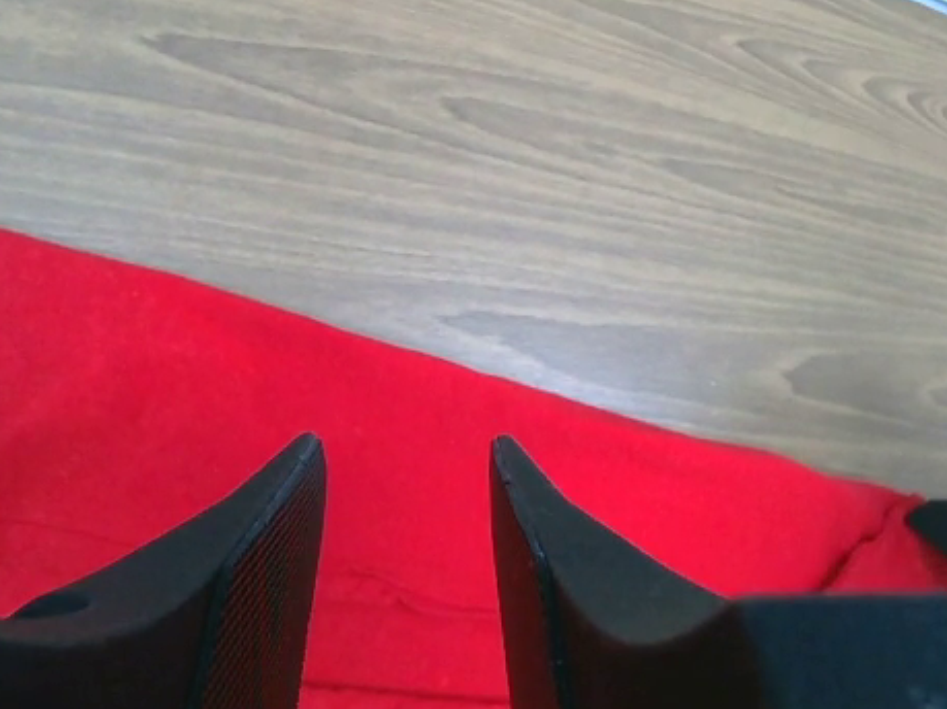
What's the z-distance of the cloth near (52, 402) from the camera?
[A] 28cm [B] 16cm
A
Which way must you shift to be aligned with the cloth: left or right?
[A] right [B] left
B
